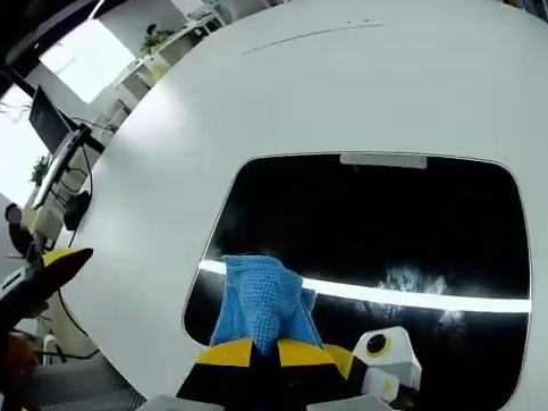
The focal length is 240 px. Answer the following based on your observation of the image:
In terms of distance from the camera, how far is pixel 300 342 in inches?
3.64

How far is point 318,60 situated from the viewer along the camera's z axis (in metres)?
0.287

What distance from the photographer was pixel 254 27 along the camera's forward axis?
0.582 meters

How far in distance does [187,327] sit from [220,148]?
0.609ft

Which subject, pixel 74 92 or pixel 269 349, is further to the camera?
pixel 74 92

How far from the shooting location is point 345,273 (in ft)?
0.420

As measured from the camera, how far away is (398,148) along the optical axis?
163 mm

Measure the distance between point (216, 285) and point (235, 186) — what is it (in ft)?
0.283

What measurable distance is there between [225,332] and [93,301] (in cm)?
24.7

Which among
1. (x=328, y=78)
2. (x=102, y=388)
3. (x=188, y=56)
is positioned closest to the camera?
(x=102, y=388)

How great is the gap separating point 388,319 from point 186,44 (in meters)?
4.251

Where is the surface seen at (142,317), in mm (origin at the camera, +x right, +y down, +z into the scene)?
(-119, 100, 176)

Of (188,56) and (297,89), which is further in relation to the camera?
(188,56)

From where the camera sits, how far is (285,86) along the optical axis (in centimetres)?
27.5

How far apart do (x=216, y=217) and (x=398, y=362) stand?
0.173 m

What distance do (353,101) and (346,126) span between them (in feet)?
0.130

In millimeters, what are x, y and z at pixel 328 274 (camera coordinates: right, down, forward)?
(32, 39, 132)

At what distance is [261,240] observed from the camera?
0.164m

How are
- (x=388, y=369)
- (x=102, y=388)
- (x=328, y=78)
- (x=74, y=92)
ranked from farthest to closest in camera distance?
(x=74, y=92), (x=328, y=78), (x=102, y=388), (x=388, y=369)

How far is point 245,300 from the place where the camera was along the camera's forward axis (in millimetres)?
102

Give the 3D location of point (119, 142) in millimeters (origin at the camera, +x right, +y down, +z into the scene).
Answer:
(-398, -179, 518)

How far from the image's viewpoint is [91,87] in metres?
3.132

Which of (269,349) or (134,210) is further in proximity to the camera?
(134,210)
